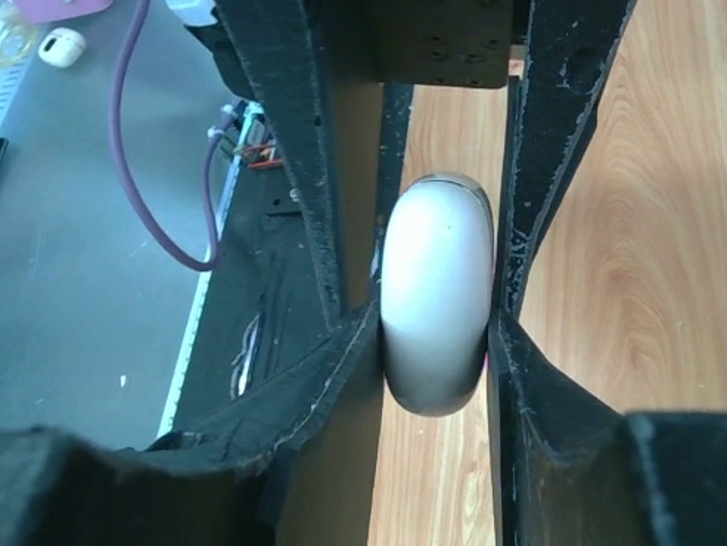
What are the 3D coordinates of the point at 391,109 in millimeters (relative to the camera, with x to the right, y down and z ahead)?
(25, -139, 538)

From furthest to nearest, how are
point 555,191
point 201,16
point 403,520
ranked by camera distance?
point 201,16 > point 403,520 > point 555,191

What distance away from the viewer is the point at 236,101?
614 mm

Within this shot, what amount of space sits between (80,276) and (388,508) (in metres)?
0.366

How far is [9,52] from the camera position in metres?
0.831

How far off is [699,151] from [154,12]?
60.9 cm

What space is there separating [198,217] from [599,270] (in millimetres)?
344

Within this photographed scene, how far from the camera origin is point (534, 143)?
127 millimetres

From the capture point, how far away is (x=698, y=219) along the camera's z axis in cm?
37.9

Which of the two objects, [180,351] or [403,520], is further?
[180,351]

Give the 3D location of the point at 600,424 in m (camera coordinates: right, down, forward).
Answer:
(0.030, 0.019, 0.077)

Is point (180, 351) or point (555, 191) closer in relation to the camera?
point (555, 191)

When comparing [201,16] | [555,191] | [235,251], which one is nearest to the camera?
[555,191]

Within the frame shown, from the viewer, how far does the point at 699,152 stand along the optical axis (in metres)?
0.396

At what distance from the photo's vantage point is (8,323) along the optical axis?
2.036 ft

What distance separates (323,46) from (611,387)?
30.7cm

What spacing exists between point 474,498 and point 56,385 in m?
0.365

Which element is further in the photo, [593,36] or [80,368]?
[80,368]

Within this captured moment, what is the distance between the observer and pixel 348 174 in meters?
0.149

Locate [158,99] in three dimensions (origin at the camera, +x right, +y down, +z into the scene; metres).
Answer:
(-0.203, -0.175, 0.666)

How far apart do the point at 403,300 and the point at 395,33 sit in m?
0.073

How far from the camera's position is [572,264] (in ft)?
1.330

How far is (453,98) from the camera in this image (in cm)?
50.8
